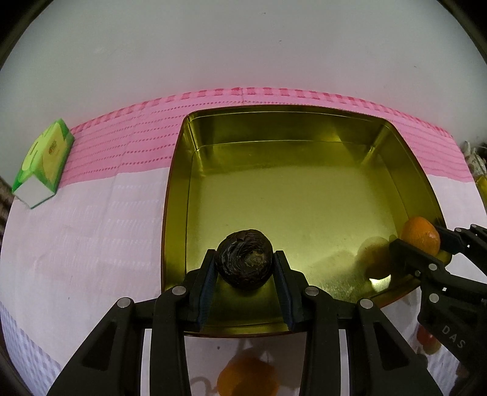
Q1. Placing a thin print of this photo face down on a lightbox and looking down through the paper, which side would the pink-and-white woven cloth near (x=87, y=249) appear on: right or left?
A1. right

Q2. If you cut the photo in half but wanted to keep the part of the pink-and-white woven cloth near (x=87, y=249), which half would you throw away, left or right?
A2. right

